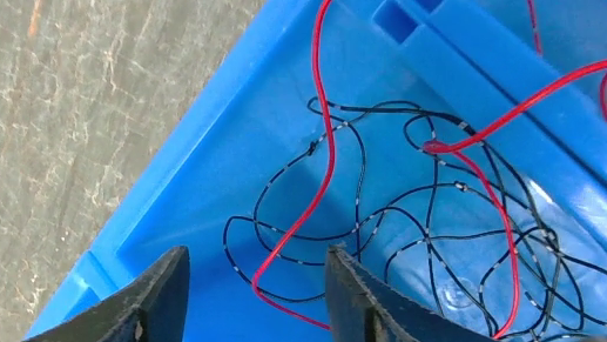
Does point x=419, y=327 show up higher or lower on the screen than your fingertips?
lower
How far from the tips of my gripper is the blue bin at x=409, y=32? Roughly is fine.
approx. 0.08 meters
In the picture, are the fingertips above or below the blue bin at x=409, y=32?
below
